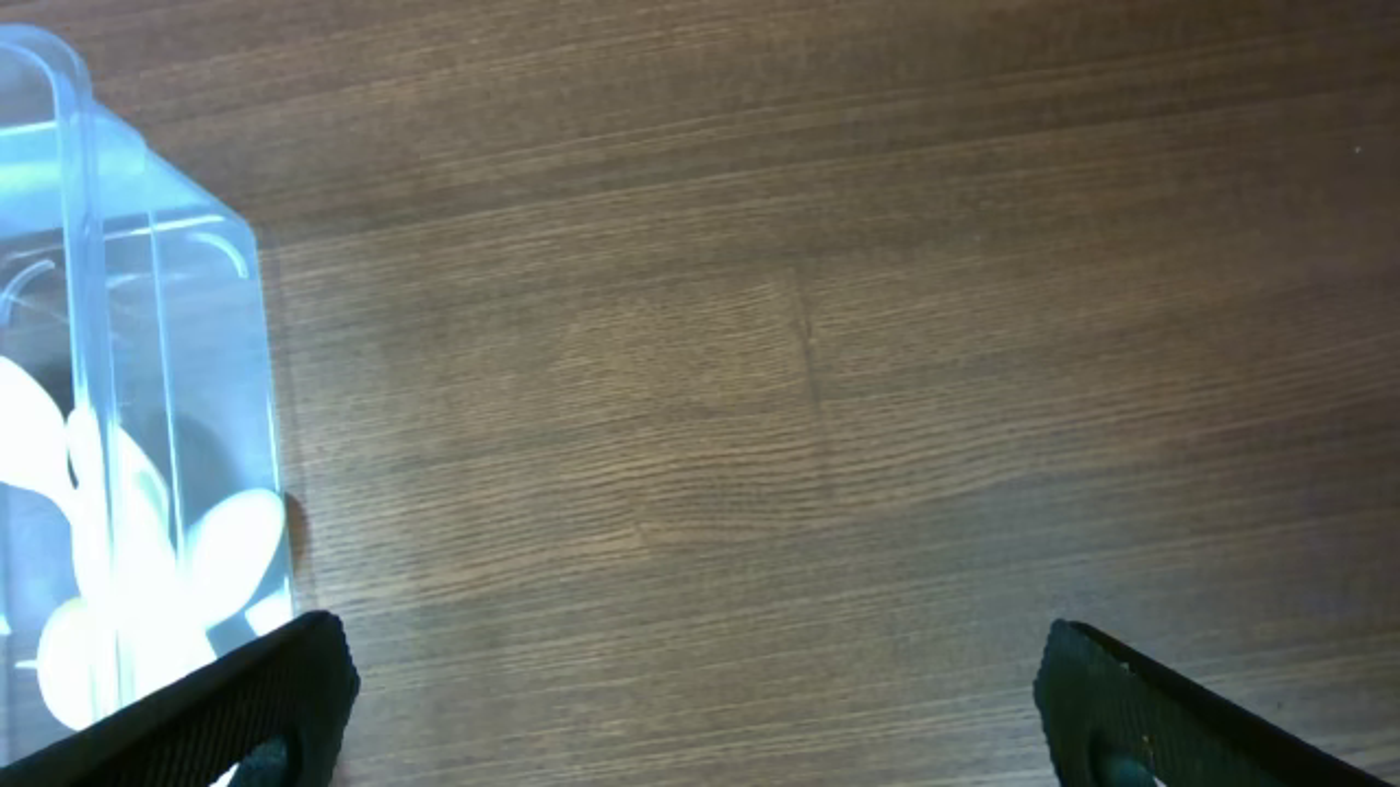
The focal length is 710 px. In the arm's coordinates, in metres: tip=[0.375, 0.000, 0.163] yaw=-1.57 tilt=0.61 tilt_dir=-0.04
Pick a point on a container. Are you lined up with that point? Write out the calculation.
Container: at (143, 534)
Spot straight below the gripper: (681, 569)
Gap right in the picture ~ -0.186 m
Gap up in the picture ~ 0.012 m
Picture right, in the arm's axes = (cos(yaw), sin(yaw)) = (cos(-1.57), sin(-1.57)) = (0.001, -1.000)
Picture up, in the arm's axes = (-sin(yaw), cos(yaw)) = (1.000, 0.001)
Move = gap right * picture right + gap up * picture up = -0.186 * (0.001, -1.000) + 0.012 * (1.000, 0.001) = (0.012, 0.186) m
New position = tip + move = (0.375, 0.000) + (0.012, 0.186) = (0.387, 0.186) m
Length of the move = sqrt(0.012**2 + 0.186**2) = 0.186 m
Lined up (within 0.02 m)? 0.186 >= 0.02, so no
